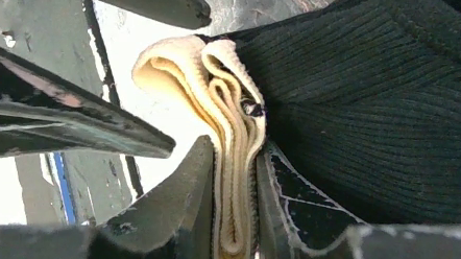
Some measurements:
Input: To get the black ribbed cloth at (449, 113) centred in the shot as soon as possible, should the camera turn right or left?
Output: right
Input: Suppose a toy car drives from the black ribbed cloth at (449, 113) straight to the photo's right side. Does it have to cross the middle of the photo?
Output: no
